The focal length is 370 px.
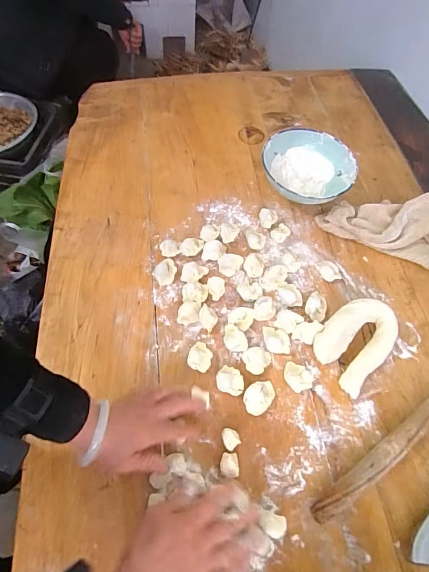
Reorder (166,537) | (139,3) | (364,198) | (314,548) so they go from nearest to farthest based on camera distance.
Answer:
1. (166,537)
2. (314,548)
3. (364,198)
4. (139,3)

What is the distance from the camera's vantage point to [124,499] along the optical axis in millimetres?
501

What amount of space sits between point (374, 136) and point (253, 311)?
1.756 ft

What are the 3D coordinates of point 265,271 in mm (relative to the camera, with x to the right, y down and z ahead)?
(86, -29, 630)

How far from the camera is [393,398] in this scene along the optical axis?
56.2 cm

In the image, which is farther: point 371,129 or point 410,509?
point 371,129

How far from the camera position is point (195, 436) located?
0.526 meters

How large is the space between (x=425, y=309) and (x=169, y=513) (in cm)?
49.2

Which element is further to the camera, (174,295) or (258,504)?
(174,295)

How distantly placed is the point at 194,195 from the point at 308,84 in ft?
1.513

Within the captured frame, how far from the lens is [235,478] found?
505mm

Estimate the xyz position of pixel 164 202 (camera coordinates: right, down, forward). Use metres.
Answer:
(-0.097, -0.165, 0.702)

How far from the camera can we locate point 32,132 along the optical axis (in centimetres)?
130.8

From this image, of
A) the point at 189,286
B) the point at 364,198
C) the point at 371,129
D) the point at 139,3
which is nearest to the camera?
the point at 189,286

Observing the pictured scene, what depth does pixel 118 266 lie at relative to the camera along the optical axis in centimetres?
63.6

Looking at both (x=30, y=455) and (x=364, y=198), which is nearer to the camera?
(x=30, y=455)

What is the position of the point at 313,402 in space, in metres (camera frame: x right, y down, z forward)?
(0.142, 0.163, 0.552)

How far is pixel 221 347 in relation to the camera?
586mm

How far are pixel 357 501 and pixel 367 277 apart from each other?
33.5cm

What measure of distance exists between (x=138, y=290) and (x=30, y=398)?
24.7 centimetres

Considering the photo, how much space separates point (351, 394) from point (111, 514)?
357 mm

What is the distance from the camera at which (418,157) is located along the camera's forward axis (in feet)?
2.686

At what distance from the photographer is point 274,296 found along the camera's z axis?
62.3cm
